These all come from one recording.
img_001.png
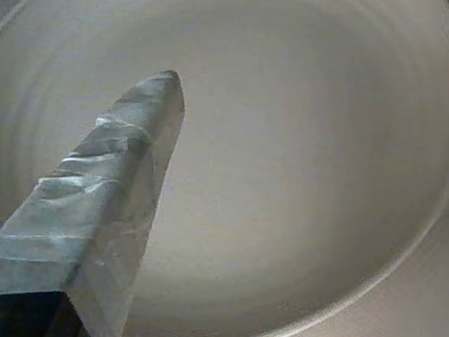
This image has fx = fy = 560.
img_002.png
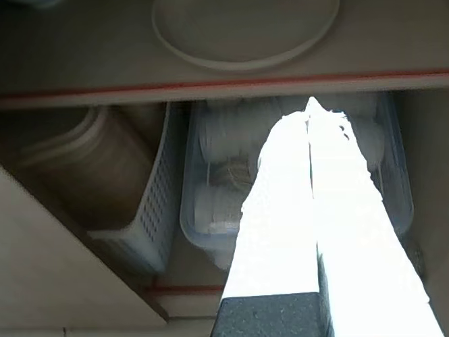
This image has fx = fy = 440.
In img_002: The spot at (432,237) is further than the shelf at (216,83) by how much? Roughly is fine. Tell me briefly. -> Looks like 0.11 m.
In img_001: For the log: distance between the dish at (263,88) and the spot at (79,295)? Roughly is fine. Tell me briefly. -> They're about 0.17 m apart.
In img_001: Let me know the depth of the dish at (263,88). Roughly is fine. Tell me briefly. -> Around 0.24 m.
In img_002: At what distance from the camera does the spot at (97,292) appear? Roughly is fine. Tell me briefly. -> It's roughly 0.62 m from the lens.
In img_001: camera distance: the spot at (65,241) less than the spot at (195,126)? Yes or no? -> yes
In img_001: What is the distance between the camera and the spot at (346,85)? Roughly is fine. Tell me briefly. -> The depth is 0.23 m.
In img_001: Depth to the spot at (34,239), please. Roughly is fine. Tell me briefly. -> Its depth is about 0.09 m.
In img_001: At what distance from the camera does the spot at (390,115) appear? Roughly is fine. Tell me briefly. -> I'd estimate 0.22 m.
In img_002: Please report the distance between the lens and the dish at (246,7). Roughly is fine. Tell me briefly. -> Depth: 0.49 m.
